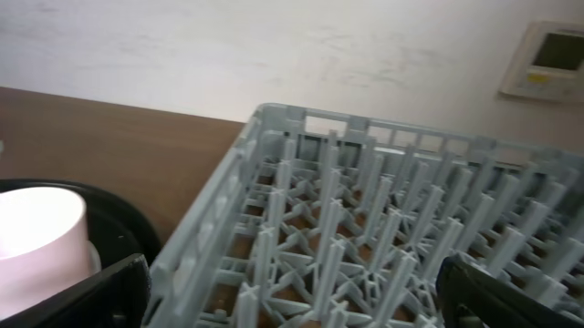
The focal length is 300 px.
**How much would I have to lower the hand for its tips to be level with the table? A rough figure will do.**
~177 millimeters.

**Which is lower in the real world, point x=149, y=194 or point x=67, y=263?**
Point x=149, y=194.

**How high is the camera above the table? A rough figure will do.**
~254 millimeters.

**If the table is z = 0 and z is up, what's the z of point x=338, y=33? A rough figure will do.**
~199 millimeters.

